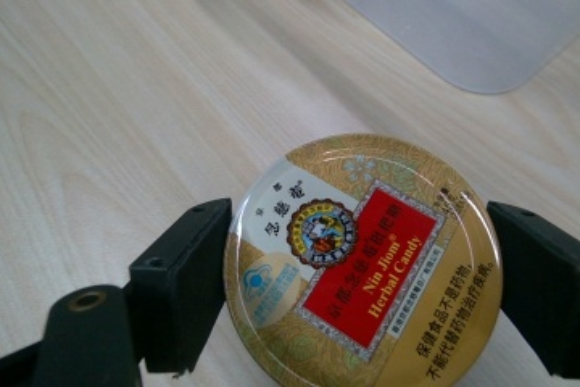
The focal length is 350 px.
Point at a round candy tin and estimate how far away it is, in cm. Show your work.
Position in the image: (363, 276)
Edge pixels: (226, 259), (498, 259)
Size in the image = 498 - 226 = 272 px
Actual size ≈ 6.3 cm
Distance from the camera = focal length × actual size / size in the image = 350 × 6.3 / 272 = 8.1 cm
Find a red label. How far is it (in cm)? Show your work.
Position in the image: (352, 297)
Edge pixels: (335, 325), (409, 206)
Size in the image = √((409 - 335)² + (325 - 206)²) = 140 px
Actual size ≈ 3.2 cm
Distance from the camera = focal length × actual size / size in the image = 350 × 3.2 / 140 = 8.0 cm
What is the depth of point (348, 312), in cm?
7.8
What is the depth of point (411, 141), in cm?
15.9
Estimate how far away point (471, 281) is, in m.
0.08
